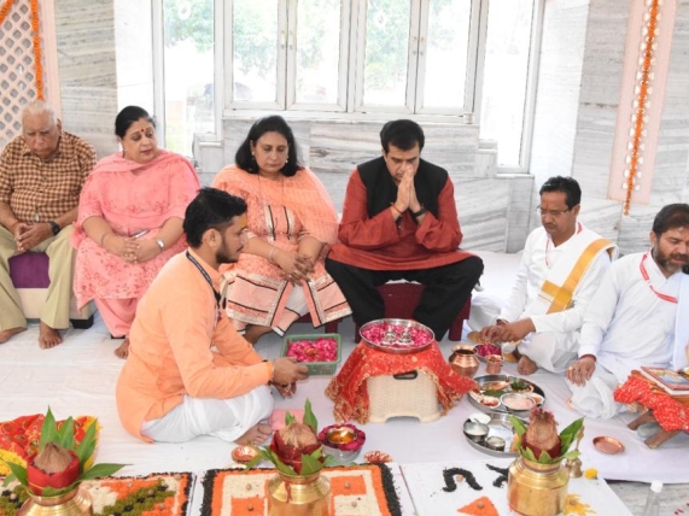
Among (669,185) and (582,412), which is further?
(669,185)

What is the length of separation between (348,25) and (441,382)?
3.94 meters

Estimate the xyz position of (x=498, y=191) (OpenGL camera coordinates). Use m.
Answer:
(1.37, 0.60, -6.47)

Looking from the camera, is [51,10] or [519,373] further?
[51,10]

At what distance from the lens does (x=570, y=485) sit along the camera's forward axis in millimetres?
2343

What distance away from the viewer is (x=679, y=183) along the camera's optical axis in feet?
18.6

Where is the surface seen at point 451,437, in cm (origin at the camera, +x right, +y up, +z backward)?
(47, -79, -321)

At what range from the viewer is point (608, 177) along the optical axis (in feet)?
19.2

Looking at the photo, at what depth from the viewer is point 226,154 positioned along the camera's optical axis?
6.17m

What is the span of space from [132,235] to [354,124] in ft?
7.82

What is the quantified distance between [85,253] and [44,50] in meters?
1.66

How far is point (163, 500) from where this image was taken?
2214 millimetres

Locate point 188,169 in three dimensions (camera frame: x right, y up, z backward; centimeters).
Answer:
(-96, 55, -451)

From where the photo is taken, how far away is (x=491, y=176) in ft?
21.2

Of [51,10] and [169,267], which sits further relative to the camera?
[51,10]

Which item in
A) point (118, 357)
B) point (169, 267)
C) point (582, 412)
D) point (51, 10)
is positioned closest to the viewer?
point (169, 267)

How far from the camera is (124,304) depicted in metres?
4.29

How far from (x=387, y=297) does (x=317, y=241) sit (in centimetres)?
53

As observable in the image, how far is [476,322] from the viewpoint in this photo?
4.65 meters

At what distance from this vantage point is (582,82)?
5747 millimetres

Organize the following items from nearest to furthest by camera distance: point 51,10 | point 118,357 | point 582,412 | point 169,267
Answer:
1. point 169,267
2. point 582,412
3. point 118,357
4. point 51,10

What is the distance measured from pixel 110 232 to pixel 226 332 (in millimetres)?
1493

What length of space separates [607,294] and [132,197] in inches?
107
